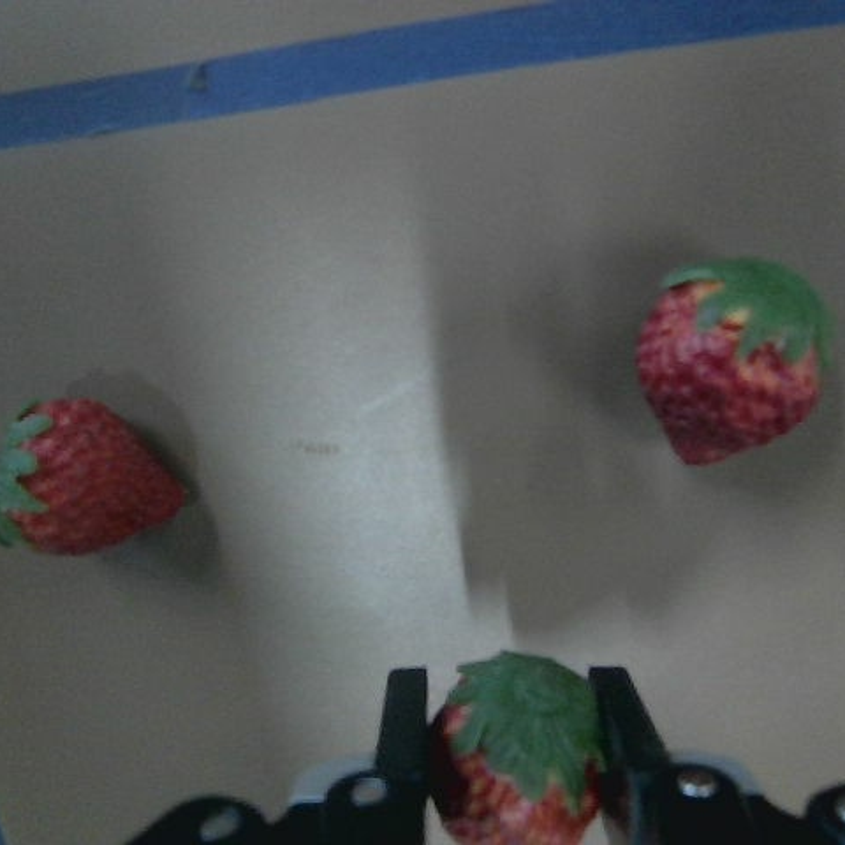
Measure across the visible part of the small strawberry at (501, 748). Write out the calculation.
Real size ≈ 2.8 cm
Opposite edges: (432, 748), (599, 748)
Size in the image = 599 − 432 = 167 px
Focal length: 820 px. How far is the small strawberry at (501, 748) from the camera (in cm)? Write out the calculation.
Distance from the camera = focal length × real size ÷ size in the image = 820 × 2.8 ÷ 167 = 13.7 cm
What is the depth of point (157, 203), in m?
0.160
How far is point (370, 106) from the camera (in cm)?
14.9
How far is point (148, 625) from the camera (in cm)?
18.6
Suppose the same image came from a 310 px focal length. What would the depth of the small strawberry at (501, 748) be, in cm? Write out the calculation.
Distance from the camera = focal length × real size ÷ size in the image = 310 × 2.8 ÷ 167 = 5.2 cm
